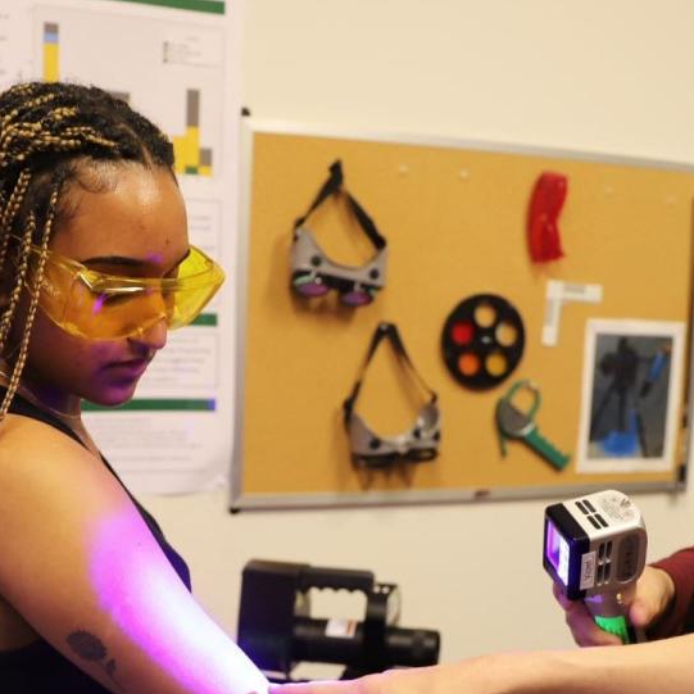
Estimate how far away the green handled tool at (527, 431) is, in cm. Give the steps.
Edges: (515, 381), (556, 473)
Real span across the view: about 23.3 cm
Apparent span = sqrt((556 - 515)^2 + (473 - 381)^2) = 101 px
Focal length: about 1220 px
Distance from the camera = focal length * real span / apparent span = 1220 * 23.3 / 101 = 281.4 cm
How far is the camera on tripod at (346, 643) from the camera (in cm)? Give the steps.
Edges: (237, 619), (441, 637)
Real span across the view: about 28.3 cm
Apparent span = sqrt((441 - 237)^2 + (637 - 619)^2) = 205 px
Distance from the camera = focal length * real span / apparent span = 1220 * 28.3 / 205 = 168.4 cm
